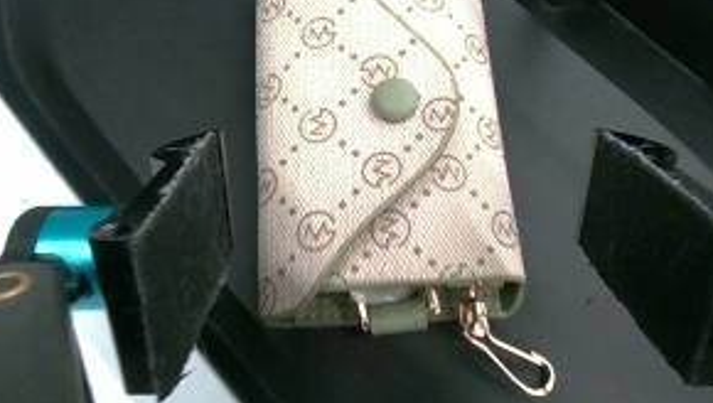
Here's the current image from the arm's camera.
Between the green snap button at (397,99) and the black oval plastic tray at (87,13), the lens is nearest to the green snap button.
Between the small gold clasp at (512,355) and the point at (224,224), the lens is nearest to the point at (224,224).
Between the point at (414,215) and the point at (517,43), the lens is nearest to the point at (414,215).
